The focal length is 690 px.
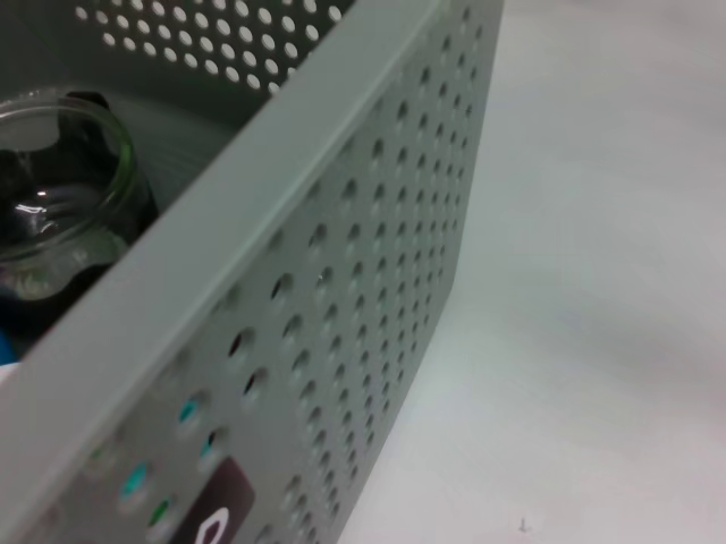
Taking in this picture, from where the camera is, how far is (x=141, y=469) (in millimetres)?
80

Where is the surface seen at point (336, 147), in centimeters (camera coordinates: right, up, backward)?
(-0.2, 1.5, -7.8)

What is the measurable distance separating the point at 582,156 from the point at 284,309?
22.8cm

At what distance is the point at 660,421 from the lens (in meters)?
0.222

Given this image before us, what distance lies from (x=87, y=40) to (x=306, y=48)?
10.8cm

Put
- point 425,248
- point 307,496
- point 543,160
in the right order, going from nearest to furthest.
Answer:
point 307,496 → point 425,248 → point 543,160

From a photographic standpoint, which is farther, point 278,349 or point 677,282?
point 677,282

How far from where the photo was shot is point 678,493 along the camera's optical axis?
20.8cm

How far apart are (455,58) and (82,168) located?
171mm

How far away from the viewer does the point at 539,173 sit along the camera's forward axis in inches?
11.37

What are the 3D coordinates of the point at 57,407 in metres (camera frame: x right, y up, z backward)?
(-0.024, -0.011, -0.057)

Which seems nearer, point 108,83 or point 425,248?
point 425,248

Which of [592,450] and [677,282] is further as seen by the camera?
[677,282]

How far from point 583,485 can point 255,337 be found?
0.152m

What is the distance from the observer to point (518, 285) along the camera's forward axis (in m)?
0.255

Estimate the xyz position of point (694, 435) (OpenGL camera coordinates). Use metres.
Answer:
(0.106, -0.050, -0.219)

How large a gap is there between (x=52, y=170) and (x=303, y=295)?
0.190m

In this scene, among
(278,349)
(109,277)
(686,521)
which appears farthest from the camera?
(686,521)

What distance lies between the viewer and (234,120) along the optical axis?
29.4 cm

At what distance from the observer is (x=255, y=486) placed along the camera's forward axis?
11.4 centimetres

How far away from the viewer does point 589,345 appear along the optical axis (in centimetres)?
23.9

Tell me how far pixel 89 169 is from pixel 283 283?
7.41 inches

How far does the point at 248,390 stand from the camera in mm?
100
